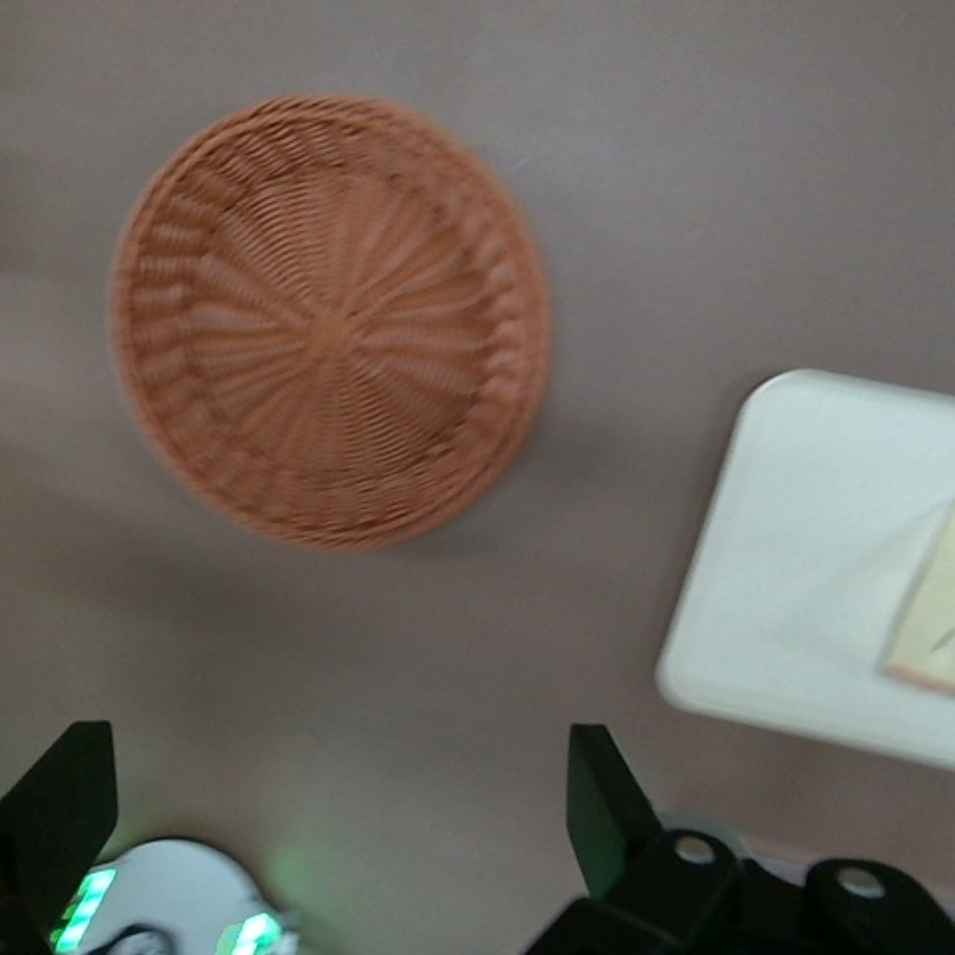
1. I'm curious how wide the reddish-brown wicker basket is.
From the image, the width of the reddish-brown wicker basket is estimated at 11.5 inches.
2. distance the cream tray at (788, 577) and the reddish-brown wicker basket at (331, 319)
Going straight from the cream tray to the reddish-brown wicker basket covers 15.0 inches.
